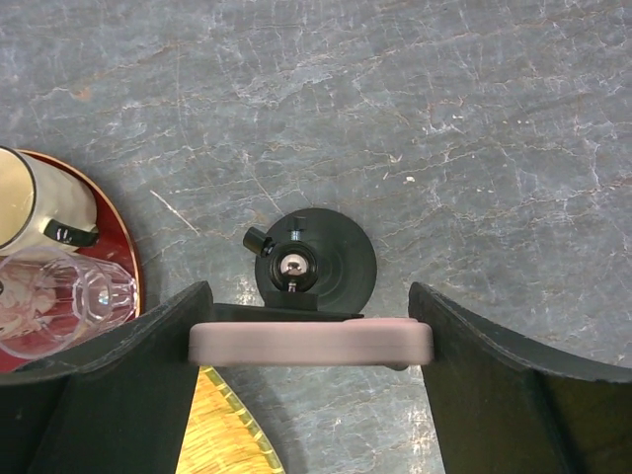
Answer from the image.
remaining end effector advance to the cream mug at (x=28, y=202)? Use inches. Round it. Approx. 5in.
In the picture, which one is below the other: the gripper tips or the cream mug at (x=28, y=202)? The gripper tips appear below the cream mug at (x=28, y=202) in the picture.
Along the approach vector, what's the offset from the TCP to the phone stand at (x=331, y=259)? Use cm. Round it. Something like 13cm.
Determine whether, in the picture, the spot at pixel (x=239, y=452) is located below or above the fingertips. In the picture, the spot at pixel (x=239, y=452) is below the fingertips.
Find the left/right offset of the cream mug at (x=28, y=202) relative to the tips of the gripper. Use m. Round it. Approximately 0.22m to the left.
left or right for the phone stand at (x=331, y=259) I'd say right.
